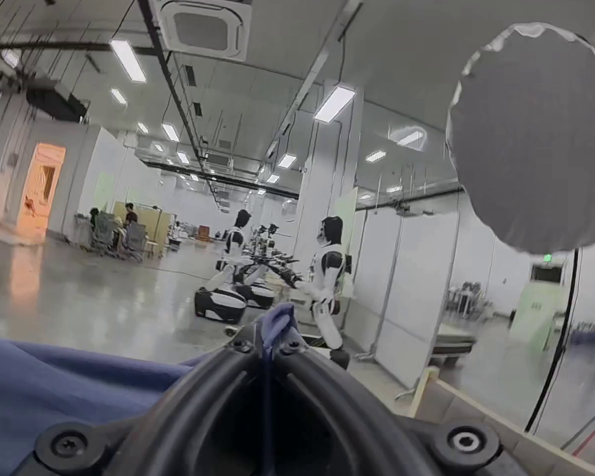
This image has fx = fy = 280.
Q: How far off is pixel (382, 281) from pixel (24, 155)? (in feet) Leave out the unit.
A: 29.3
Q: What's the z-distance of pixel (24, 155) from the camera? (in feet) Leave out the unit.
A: 16.2
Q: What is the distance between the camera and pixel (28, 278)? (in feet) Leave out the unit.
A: 8.7
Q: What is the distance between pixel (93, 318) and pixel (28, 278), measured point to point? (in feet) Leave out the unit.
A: 4.7
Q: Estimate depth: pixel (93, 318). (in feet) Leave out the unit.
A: 8.3
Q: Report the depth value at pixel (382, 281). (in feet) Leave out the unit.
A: 11.6
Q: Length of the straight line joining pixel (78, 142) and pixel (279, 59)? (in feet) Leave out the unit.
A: 18.1
